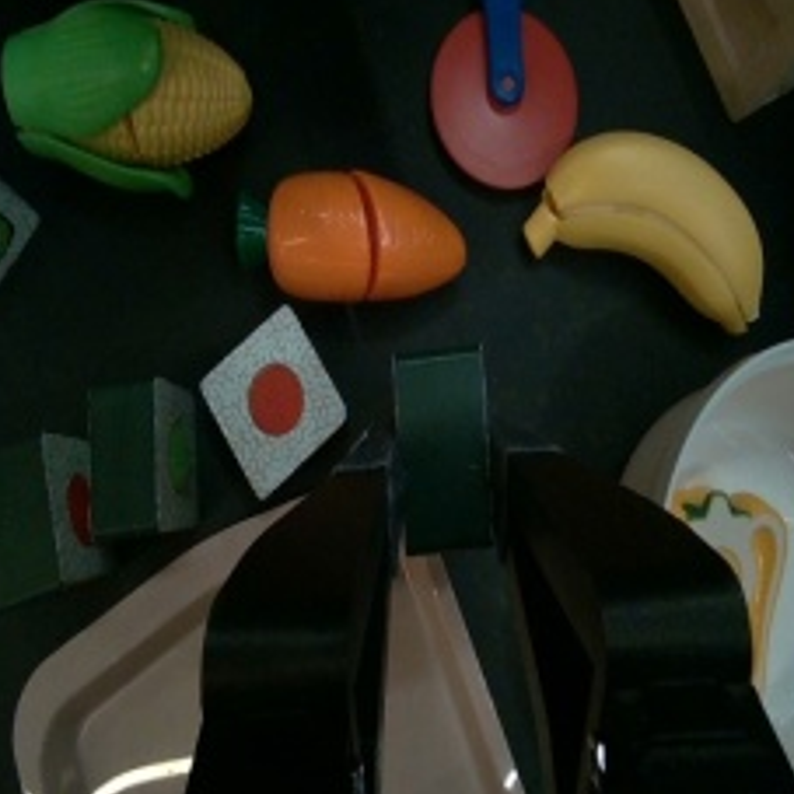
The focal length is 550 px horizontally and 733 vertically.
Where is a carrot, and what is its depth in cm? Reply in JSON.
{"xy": [358, 236], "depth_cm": 17.2}
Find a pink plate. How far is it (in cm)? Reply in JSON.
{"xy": [110, 708], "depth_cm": 17.7}
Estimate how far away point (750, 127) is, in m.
0.219
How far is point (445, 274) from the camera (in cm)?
18.7
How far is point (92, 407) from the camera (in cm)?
15.8
